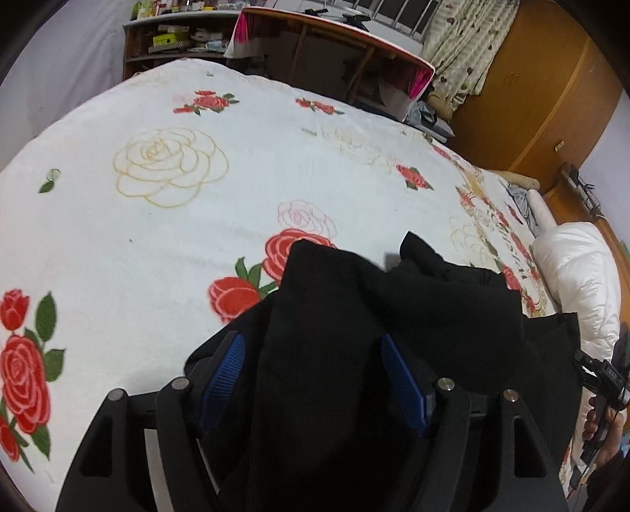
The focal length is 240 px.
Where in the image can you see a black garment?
[433, 299]

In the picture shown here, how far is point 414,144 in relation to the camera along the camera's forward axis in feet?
2.25

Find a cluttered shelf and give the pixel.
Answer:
(165, 43)

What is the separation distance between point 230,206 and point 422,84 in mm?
947

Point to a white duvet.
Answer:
(579,284)

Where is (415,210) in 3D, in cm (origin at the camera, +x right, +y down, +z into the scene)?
(19.4, -11.1, 41.2)

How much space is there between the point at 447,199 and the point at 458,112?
1.37 metres

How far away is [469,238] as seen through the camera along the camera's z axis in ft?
1.46

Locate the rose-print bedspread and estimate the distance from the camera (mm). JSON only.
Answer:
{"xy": [177, 236], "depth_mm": 223}

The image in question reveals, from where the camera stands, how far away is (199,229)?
23.8 centimetres

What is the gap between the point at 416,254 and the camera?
0.842ft

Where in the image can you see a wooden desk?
(365, 64)

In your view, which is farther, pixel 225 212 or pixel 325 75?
pixel 325 75

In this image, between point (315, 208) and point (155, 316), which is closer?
point (155, 316)

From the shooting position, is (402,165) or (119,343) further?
(402,165)

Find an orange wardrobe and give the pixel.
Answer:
[532, 99]

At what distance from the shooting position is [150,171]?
0.25 metres

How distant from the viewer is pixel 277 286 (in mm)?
237

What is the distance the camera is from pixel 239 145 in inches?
13.67

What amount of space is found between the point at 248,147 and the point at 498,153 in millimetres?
1348

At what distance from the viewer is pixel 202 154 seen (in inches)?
12.00

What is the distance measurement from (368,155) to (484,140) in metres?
1.18

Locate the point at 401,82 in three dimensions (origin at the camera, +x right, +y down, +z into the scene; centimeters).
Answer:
(40.8, -85.2, 79.6)
